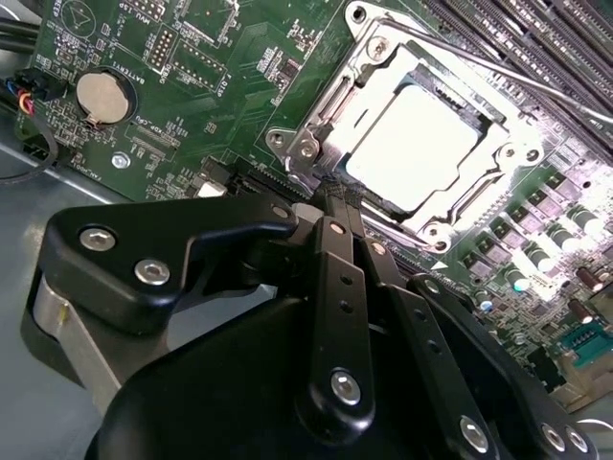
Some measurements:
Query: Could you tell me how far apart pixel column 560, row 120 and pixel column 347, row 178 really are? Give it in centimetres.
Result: 8.8 centimetres
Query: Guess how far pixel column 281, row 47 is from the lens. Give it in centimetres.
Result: 14.2 centimetres
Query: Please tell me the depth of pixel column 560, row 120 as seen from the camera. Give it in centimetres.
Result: 15.0 centimetres
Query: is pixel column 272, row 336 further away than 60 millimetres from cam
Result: yes
